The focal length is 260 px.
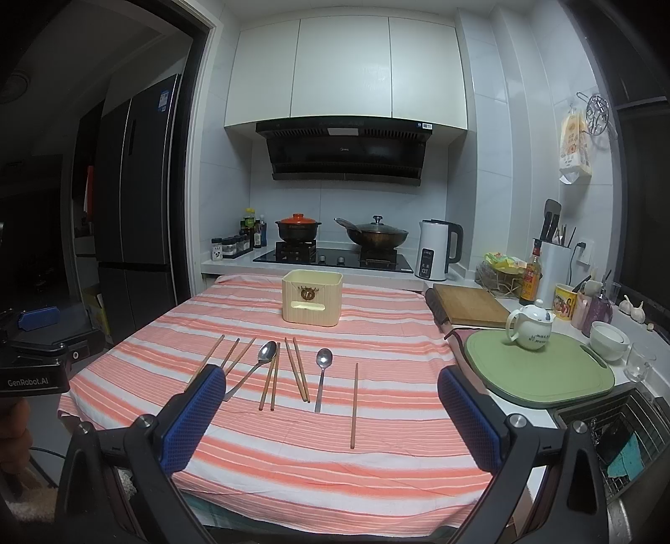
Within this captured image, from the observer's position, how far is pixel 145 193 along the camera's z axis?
1.03m

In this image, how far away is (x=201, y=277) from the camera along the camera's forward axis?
1160mm

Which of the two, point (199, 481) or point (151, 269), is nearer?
point (199, 481)

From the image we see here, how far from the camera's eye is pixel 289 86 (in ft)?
3.30

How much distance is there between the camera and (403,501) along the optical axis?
233 mm

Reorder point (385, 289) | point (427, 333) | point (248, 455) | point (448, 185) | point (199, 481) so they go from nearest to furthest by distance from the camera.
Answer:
1. point (199, 481)
2. point (248, 455)
3. point (427, 333)
4. point (385, 289)
5. point (448, 185)

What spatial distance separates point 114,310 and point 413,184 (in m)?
2.14

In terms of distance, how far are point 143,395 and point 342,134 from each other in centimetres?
137.9

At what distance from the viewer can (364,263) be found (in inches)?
48.97

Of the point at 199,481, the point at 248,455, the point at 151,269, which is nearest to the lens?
the point at 199,481

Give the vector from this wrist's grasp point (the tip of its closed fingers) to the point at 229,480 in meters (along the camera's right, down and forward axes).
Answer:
(-0.133, 0.214, 0.119)

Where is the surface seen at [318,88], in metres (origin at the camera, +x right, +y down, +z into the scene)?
(-0.058, -0.997, 0.994)

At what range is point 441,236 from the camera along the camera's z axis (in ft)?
3.10

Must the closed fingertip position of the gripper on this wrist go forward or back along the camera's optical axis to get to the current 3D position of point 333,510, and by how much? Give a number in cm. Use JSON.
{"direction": "forward", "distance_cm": 9.6}

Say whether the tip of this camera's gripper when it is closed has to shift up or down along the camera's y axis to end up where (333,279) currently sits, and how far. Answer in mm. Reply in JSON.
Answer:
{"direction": "up", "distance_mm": 67}

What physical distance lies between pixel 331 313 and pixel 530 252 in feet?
2.75

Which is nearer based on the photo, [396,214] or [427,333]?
[427,333]

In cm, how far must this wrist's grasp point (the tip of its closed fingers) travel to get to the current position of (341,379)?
39.6

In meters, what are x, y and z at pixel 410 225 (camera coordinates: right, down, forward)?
(0.492, -0.392, 1.504)

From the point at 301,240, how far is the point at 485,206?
0.93 metres

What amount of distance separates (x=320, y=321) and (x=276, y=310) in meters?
0.17

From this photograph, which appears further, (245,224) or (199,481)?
(245,224)

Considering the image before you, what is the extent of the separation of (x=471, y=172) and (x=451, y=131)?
0.27m

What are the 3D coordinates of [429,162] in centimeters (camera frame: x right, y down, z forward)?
(60.6, -78.3, 136.3)

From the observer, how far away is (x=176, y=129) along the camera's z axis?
880 mm

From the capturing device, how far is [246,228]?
1.49 metres

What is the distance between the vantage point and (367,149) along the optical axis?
4.074 ft
